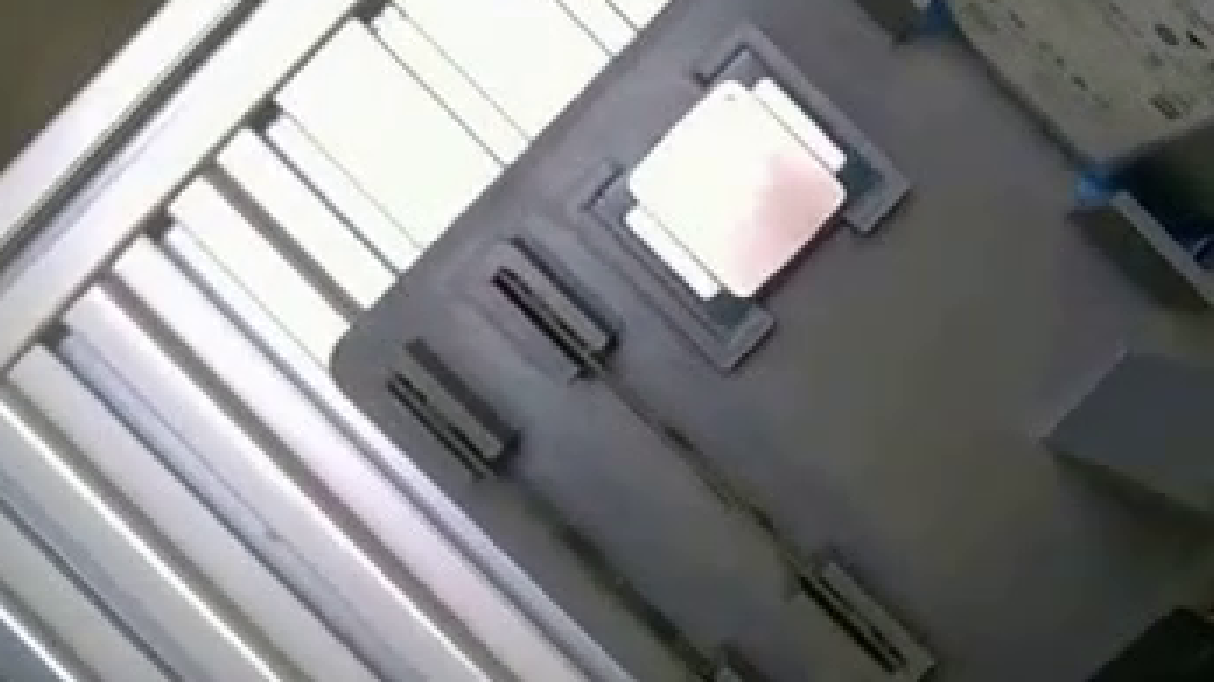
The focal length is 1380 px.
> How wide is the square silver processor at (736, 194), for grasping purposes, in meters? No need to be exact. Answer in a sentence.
Measured across, the square silver processor at (736, 194) comes to 0.05 m.
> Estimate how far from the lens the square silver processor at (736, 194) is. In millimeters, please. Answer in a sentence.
The square silver processor at (736, 194) has a depth from the camera of 333 mm.
